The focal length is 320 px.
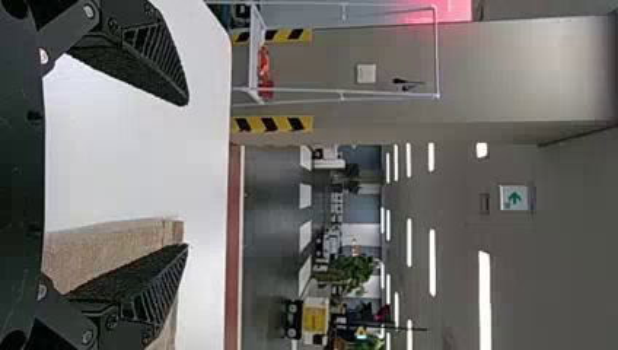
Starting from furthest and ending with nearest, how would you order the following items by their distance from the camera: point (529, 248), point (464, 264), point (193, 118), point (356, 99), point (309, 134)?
point (464, 264) → point (529, 248) → point (309, 134) → point (356, 99) → point (193, 118)

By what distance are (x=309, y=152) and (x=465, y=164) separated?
4.45 metres

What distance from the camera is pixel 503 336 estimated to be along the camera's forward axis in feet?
10.96

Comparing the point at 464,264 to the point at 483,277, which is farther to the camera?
the point at 464,264

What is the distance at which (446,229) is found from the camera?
17.510 feet

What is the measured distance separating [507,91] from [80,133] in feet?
7.57

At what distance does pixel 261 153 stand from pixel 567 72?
2.96 meters

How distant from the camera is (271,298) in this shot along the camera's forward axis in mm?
4386

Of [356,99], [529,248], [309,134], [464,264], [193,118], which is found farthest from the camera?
[464,264]

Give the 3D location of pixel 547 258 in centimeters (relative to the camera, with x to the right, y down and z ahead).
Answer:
(199.6, 71.4, 261.8)

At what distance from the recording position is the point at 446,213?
5.34m

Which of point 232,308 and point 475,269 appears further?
point 475,269

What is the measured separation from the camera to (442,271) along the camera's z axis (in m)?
5.56

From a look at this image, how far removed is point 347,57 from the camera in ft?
7.09

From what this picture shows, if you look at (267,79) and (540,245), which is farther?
(540,245)

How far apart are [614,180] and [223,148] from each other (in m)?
2.48

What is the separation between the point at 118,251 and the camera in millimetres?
327

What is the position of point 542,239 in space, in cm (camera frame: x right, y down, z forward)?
(200.4, 56.8, 267.9)

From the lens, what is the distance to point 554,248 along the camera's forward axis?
252.2 centimetres

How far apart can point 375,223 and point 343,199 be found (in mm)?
1344

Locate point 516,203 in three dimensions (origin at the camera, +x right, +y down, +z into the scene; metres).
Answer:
(1.867, 0.267, 2.817)

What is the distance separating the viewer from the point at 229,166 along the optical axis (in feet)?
9.28

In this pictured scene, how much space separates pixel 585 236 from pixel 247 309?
2.98 m
